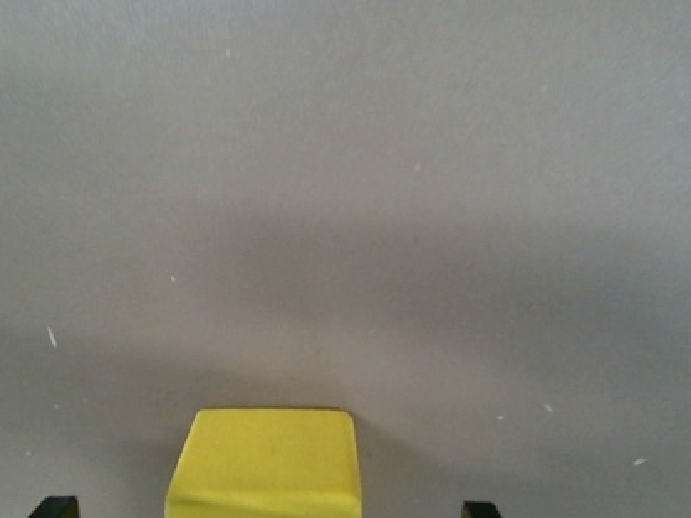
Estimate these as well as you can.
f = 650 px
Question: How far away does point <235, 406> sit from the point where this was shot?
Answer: 20.6 centimeters

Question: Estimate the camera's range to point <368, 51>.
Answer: 17.9 centimeters

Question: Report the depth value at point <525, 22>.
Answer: 17.8 centimeters

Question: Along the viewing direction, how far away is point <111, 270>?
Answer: 19.3 centimeters

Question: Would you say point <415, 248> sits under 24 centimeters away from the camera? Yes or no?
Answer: yes

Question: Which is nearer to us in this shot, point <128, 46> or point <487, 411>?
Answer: point <128, 46>

